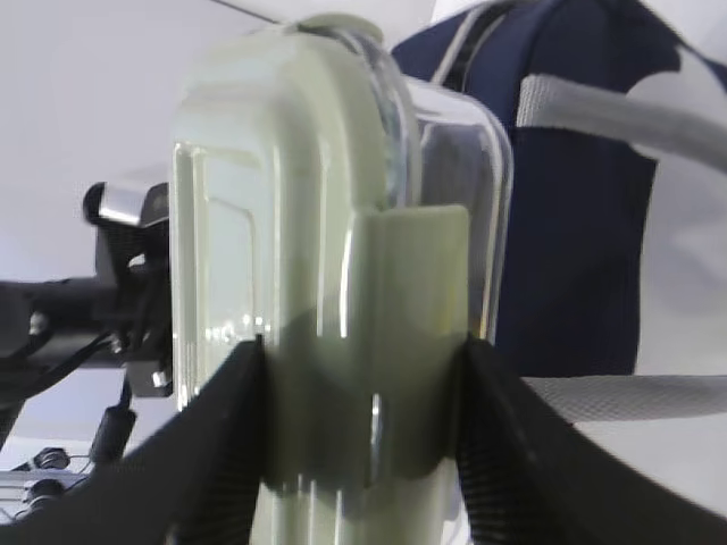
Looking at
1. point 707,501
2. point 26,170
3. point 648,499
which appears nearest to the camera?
point 648,499

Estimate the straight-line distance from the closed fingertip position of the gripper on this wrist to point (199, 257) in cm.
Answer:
5.4

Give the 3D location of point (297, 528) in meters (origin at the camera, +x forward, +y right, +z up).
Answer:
(0.107, -0.013, -0.053)

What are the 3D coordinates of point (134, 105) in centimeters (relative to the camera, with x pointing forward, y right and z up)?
(97.3, -40.1, 25.5)

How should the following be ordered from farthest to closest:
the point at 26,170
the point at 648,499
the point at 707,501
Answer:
1. the point at 26,170
2. the point at 707,501
3. the point at 648,499

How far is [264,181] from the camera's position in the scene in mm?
102

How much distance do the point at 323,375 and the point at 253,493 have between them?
0.023 m

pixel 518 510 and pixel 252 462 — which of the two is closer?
pixel 518 510

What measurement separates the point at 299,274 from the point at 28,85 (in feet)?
3.383

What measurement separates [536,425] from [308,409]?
40 mm

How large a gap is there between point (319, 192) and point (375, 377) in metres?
0.033

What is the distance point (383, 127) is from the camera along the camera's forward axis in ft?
0.306

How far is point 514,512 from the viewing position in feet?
0.241

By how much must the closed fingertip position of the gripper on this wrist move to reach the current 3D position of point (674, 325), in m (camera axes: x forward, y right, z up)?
(0.225, 0.191, -0.020)

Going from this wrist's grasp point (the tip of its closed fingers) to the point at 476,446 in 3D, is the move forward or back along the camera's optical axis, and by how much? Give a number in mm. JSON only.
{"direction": "back", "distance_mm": 27}

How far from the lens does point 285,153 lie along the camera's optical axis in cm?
9.7

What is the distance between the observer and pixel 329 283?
0.311 ft

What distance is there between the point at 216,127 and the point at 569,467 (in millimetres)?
94

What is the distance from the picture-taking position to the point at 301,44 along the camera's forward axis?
0.330ft

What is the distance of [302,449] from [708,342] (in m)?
0.308

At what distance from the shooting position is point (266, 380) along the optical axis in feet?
0.337

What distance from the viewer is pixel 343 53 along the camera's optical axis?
0.097m

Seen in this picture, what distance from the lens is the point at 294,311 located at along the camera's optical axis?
10.0cm

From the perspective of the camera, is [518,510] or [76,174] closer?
[518,510]

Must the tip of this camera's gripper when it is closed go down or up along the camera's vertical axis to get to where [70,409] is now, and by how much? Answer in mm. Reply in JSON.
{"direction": "down", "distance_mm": 253}

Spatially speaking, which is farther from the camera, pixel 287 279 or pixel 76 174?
pixel 76 174

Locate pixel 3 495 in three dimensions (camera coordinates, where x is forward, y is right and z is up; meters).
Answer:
(2.400, -1.554, -1.047)
